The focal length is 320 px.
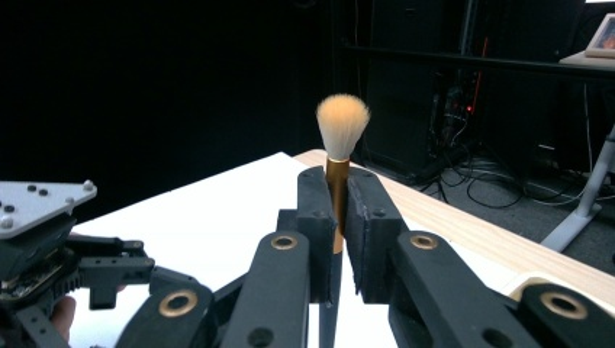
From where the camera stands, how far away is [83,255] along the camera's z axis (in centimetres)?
23.0

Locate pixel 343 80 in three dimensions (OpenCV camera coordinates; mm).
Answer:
(175, -448, 1522)

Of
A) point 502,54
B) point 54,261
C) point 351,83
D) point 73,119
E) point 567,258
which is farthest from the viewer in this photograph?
point 502,54

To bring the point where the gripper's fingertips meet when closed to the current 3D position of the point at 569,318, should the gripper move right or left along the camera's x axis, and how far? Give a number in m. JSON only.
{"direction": "right", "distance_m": 0.036}

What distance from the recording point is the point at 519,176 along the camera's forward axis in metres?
1.663

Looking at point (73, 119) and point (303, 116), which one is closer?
point (73, 119)

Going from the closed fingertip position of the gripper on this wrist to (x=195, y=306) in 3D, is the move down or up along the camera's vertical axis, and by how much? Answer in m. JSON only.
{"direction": "down", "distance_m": 0.018}

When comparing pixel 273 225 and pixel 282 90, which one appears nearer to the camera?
pixel 273 225

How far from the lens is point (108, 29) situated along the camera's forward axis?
96.6 centimetres

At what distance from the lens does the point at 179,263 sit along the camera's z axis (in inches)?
15.99

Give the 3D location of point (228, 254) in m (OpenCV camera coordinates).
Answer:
(-0.103, 0.107, 0.416)

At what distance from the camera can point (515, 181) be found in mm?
1687

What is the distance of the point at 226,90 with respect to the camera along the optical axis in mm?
1335

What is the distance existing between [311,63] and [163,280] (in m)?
1.489

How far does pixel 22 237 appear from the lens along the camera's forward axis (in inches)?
7.24

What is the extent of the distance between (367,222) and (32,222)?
202mm

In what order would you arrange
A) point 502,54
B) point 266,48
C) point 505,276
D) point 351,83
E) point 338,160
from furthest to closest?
point 502,54 → point 351,83 → point 266,48 → point 505,276 → point 338,160

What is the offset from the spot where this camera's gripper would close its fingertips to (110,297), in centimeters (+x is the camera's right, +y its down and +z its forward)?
(-15.7, 8.8, 12.5)

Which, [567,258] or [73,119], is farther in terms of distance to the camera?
[73,119]

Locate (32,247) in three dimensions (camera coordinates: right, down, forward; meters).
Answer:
(-0.162, 0.044, 0.185)

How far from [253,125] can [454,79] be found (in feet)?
3.923

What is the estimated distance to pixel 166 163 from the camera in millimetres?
1231

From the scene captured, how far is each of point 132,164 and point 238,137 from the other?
1.528 feet

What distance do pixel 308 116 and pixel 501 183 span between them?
110.5 cm

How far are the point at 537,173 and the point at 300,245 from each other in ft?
7.007

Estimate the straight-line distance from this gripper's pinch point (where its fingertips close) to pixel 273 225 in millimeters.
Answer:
364

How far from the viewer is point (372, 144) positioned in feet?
5.756
